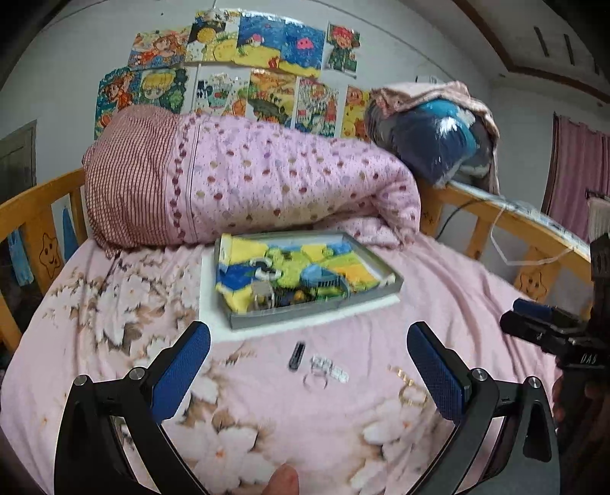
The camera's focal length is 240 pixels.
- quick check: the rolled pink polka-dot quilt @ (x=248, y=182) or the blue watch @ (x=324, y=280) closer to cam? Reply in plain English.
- For the rolled pink polka-dot quilt @ (x=248, y=182) versus the blue watch @ (x=324, y=280), closer to the camera is the blue watch.
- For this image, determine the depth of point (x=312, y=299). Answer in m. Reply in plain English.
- Point (x=312, y=299) lies at roughly 0.404 m from the camera.
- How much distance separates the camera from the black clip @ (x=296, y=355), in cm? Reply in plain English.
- The black clip @ (x=296, y=355) has a depth from the camera of 30.6 cm.
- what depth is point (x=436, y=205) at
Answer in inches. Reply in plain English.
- Seen from the camera, point (x=436, y=205) lies at a depth of 26.7 in.
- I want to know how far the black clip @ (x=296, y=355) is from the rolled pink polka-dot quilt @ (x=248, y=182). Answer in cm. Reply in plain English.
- The 3D distance between the black clip @ (x=296, y=355) and the rolled pink polka-dot quilt @ (x=248, y=182) comes to 36.5 cm.
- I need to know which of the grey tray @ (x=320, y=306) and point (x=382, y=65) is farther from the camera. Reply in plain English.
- Of the pair the grey tray @ (x=320, y=306) and point (x=382, y=65), the one farther out is point (x=382, y=65).
